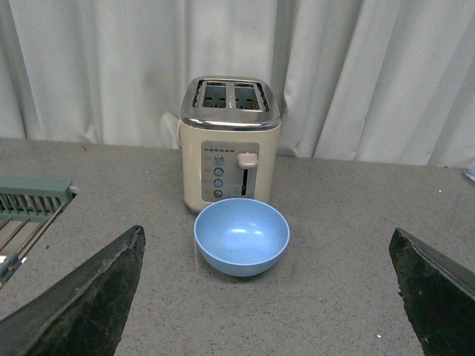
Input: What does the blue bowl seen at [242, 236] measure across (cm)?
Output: 13.1cm
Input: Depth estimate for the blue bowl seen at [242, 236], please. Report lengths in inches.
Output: 18.8in
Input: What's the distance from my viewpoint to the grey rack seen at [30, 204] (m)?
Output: 0.596m
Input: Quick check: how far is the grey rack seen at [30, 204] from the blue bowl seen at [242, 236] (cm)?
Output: 44.5cm
